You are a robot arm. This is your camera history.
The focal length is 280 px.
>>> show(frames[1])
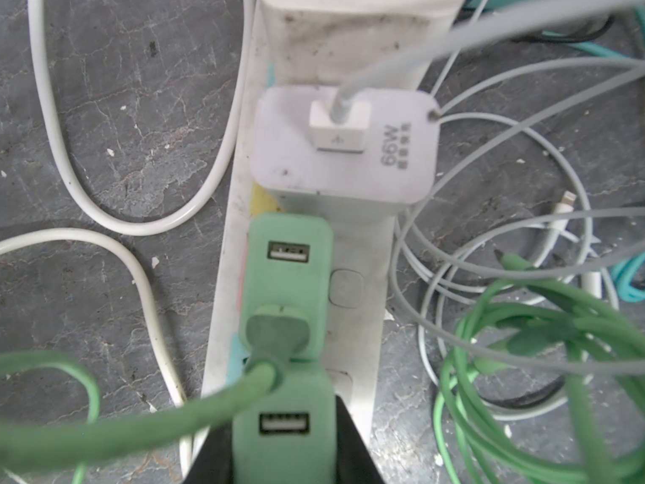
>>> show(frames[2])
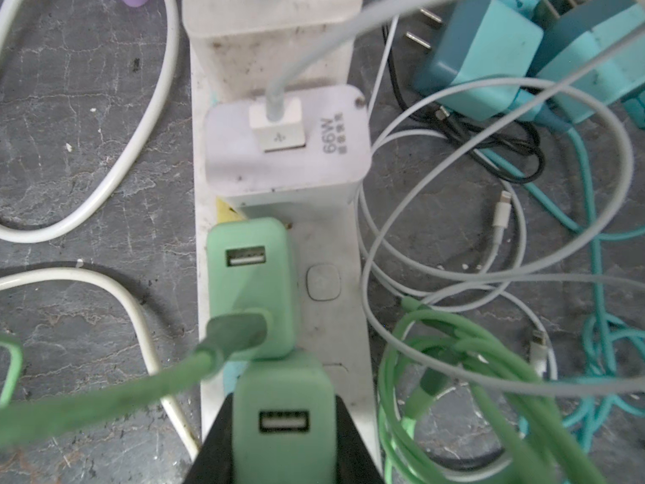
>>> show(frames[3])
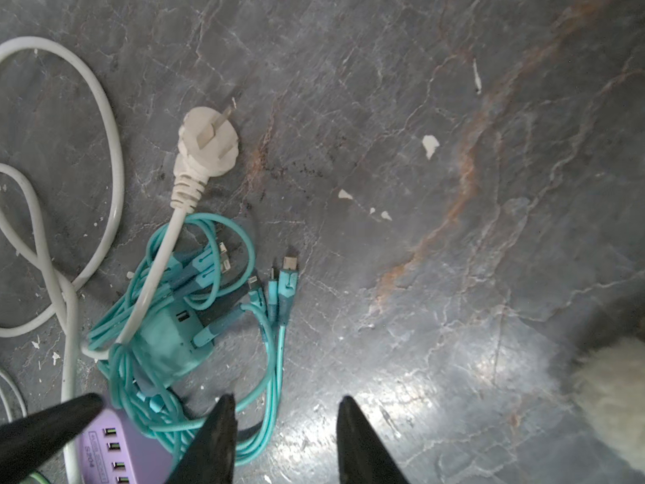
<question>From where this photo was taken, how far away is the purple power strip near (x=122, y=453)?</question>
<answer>16.7cm</answer>
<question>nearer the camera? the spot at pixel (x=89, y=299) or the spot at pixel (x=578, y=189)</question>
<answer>the spot at pixel (x=578, y=189)</answer>
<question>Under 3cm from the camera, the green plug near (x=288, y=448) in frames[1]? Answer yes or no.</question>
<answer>no</answer>
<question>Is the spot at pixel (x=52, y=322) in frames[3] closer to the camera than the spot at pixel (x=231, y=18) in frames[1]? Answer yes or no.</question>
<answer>no</answer>
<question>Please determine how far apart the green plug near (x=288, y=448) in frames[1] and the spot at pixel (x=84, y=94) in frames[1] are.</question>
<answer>21.4cm</answer>
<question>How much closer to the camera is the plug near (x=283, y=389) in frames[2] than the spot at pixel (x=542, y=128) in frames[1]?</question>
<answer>9.9cm</answer>
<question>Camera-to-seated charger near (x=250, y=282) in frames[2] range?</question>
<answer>8.4cm</answer>
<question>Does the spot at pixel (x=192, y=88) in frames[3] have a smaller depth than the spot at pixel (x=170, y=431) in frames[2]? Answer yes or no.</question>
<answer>no</answer>
